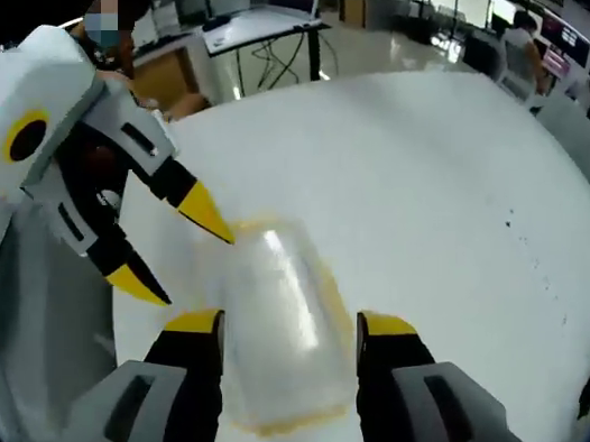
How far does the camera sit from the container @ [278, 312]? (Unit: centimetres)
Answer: The container @ [278, 312] sits about 23.6 centimetres away.
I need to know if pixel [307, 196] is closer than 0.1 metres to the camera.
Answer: no
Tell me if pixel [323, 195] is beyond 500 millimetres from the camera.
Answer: no
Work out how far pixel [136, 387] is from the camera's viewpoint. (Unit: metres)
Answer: Estimated at 0.045 metres.
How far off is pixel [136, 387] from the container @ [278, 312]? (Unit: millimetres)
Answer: About 198 millimetres apart.
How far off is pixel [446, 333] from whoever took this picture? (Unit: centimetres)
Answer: Pixel [446, 333] sits about 20.1 centimetres away.
